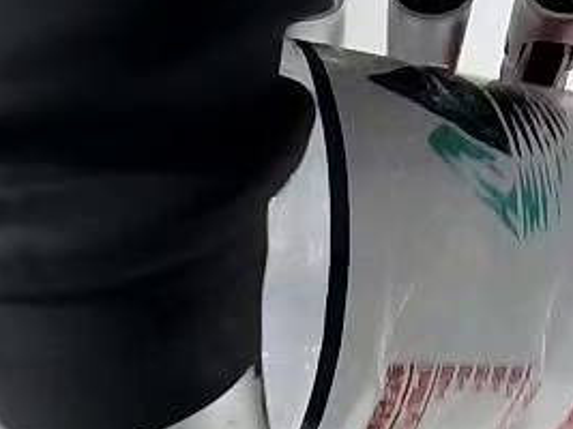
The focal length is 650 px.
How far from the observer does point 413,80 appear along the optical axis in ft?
0.293

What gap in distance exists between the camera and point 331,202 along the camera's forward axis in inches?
2.91

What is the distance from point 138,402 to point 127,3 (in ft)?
0.104

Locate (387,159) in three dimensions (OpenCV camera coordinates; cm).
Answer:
(1.2, -0.6, 7.8)

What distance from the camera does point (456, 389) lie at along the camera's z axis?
0.079 metres

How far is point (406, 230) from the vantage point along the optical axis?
0.248 ft

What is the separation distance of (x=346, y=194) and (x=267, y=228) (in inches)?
0.74

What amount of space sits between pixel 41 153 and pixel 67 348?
1.6 centimetres

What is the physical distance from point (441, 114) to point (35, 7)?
0.055 metres

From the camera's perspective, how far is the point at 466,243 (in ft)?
0.257

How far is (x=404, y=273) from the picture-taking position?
0.245 ft

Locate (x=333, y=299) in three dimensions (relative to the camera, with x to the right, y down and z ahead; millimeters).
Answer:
(6, 10, 73)

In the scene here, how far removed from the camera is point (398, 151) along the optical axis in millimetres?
79

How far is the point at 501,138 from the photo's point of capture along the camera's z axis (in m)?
0.085

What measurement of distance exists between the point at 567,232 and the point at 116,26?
0.063m

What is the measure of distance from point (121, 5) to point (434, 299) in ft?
0.159

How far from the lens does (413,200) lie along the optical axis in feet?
0.252

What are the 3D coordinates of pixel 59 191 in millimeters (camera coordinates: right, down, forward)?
(-16, -2, 49)
